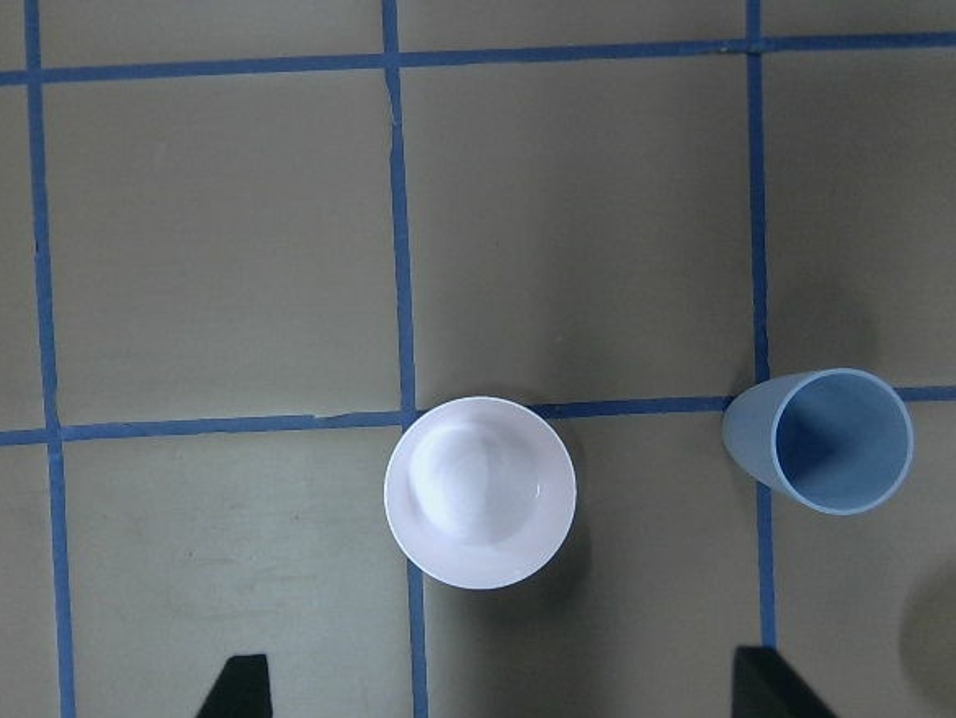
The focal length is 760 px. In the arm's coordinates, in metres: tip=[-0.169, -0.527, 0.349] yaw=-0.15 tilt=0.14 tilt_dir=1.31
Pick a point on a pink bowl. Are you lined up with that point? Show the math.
Pink bowl: at (479, 489)
Spot straight below the gripper: (453, 492)
Error right in the picture: about 0.018 m
Error up in the picture: about 0.002 m
Picture right, in the arm's axes = (cos(yaw), sin(yaw)) = (cos(-0.15), sin(-0.15)) = (0.989, -0.149)
Picture up, in the arm's axes = (-sin(yaw), cos(yaw)) = (0.149, 0.989)
Move = error right * picture right + error up * picture up = 0.018 * (0.989, -0.149) + 0.002 * (0.149, 0.989) = (0.018, -0.001) m
Target = tip + move = (-0.169, -0.527) + (0.018, -0.001) = (-0.151, -0.528) m
Distance to move = sqrt(0.018^2 + (-0.001)^2) = 0.018 m
Lined up (within 0.02 m)? 0.018 < 0.02, so yes
